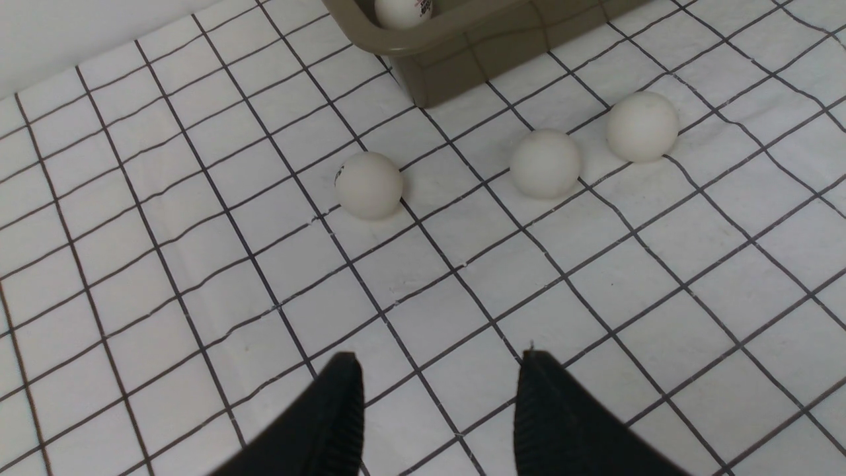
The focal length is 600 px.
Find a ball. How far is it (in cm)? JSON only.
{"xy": [642, 131], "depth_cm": 33.9}
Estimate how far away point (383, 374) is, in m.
0.317
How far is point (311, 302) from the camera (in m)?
0.341
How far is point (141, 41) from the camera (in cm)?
45.9
